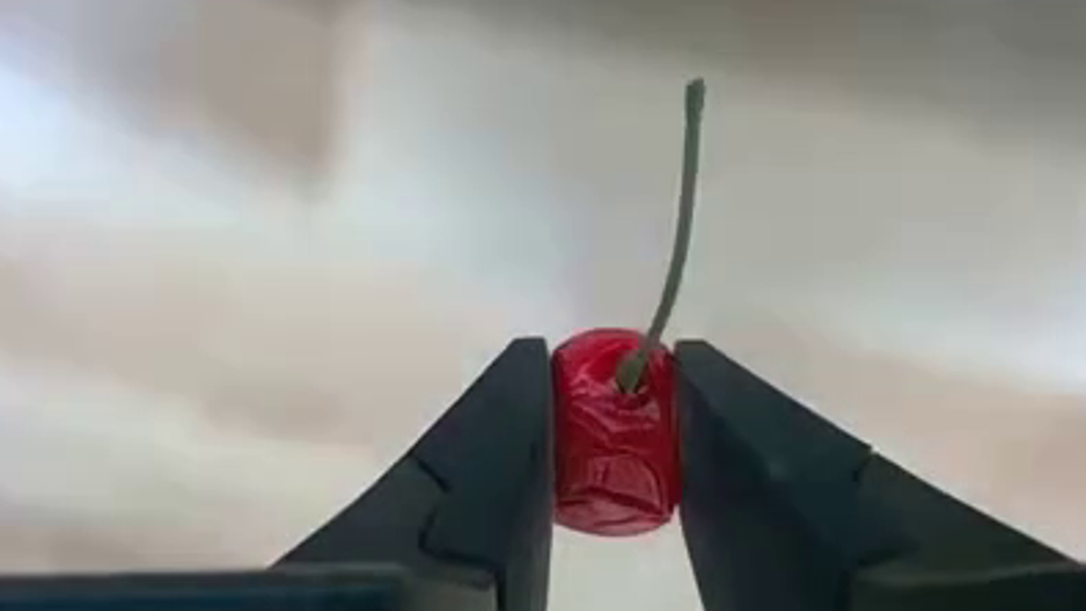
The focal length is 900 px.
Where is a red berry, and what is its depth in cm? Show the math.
Location: (619, 488)
Endpoints: (615, 328), (619, 534)
Apparent size = √((619 - 615)² + (534 - 328)²) = 206 px
True size ≈ 2.3 cm
Distance = focal length × true size / apparent size = 900 × 2.3 / 206 = 10.0 cm
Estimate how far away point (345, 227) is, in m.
0.128
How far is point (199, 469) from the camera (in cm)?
15.3
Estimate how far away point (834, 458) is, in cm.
7.5
